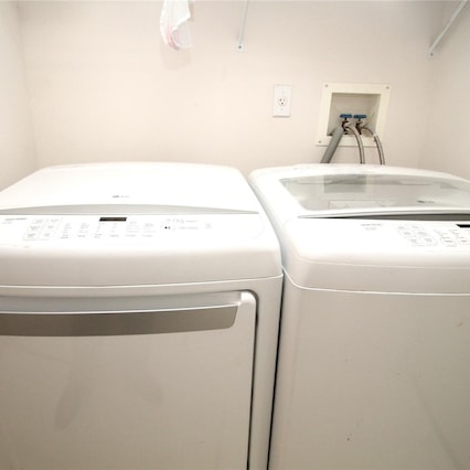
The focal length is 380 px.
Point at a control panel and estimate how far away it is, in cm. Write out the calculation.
Location: (114, 226)
Edge pixels: (25, 231), (220, 224)
Apparent size = sqrt((220 - 25)^2 + (231 - 224)^2) = 195 px
Real size: about 33.1 cm
Distance from the camera = focal length * real size / apparent size = 380 * 33.1 / 195 = 64.5 cm
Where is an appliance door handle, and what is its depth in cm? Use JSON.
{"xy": [93, 319], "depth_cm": 62.7}
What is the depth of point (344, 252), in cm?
60.9
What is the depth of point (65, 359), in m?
0.654
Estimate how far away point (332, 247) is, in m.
0.611
